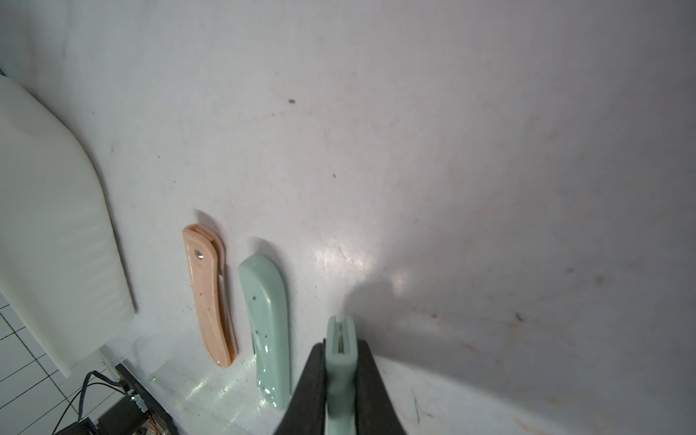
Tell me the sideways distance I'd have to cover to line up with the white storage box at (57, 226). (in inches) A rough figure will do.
7 to the left

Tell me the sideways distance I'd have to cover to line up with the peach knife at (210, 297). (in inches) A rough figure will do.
3 to the left

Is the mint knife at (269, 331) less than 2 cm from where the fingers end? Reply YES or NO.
NO

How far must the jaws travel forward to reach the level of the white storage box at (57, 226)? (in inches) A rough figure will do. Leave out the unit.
3

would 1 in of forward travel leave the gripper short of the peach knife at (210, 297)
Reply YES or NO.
YES

